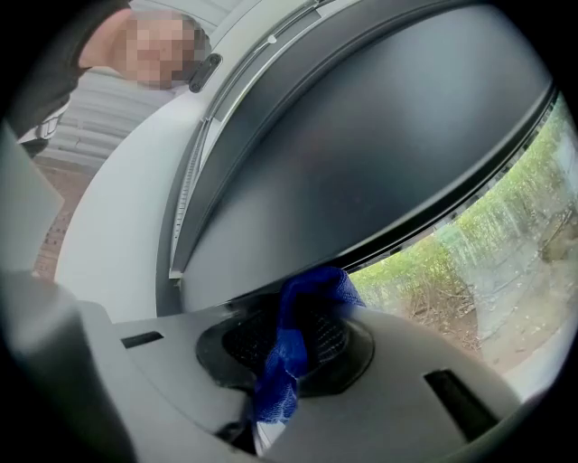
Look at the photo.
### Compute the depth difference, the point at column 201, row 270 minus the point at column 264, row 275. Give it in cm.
Around 4.8 centimetres

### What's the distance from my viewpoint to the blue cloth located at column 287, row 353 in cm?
Around 8.2 centimetres

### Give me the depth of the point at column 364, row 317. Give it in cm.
Around 5.9 centimetres

